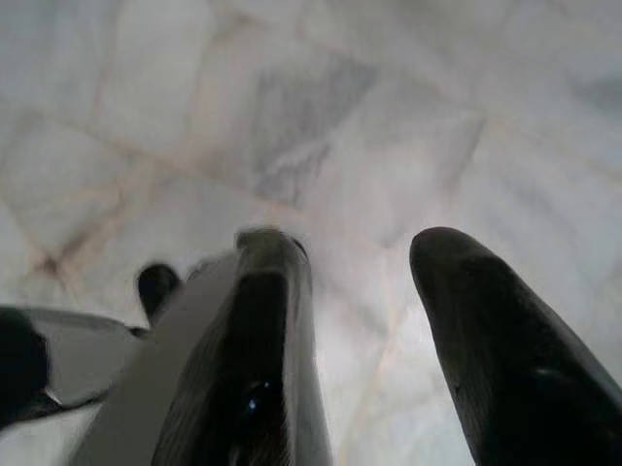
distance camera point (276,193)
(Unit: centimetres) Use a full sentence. Point (276,193) is at a depth of 61.5 cm.
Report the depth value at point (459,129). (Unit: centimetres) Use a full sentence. The distance between the lens and point (459,129) is 59.9 cm.
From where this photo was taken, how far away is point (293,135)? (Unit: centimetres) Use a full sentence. Along the camera's viewing axis, point (293,135) is 61.0 cm out.
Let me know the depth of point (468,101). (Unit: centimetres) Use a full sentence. The estimated depth of point (468,101) from the camera is 59.6 cm.
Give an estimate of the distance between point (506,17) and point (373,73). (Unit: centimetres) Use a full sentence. The distance separating point (506,17) and point (373,73) is roughly 21.3 cm.
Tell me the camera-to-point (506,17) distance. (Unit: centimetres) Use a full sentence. From the lens, point (506,17) is about 58.7 cm away.
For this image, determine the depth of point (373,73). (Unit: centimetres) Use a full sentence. The range from the camera to point (373,73) is 59.9 cm.
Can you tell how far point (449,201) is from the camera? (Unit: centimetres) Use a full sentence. The range from the camera to point (449,201) is 60.5 cm.
